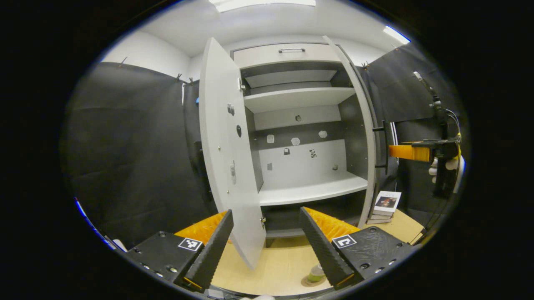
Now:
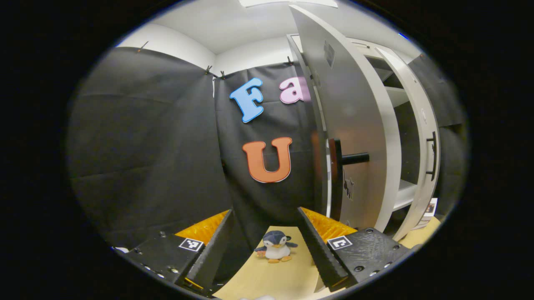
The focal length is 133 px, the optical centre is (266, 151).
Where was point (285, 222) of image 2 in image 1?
hidden
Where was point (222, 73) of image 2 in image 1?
[191, 80]
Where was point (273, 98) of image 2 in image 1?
hidden
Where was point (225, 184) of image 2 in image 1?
[193, 177]
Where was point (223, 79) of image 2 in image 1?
[191, 85]
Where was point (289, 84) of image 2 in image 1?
hidden
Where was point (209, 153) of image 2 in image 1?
[179, 151]
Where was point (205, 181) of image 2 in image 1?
[177, 175]
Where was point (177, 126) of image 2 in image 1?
[153, 130]
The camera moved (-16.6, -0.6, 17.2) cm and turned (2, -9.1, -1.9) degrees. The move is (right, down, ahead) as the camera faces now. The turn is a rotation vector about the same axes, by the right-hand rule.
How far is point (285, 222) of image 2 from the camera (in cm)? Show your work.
In image 1: hidden, so can't triangulate
Estimated depth ≈ 96.3 cm
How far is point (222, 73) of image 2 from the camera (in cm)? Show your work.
In image 1: (191, 80)
Lens distortion: too large to triangulate
Estimated depth ≈ 98.0 cm
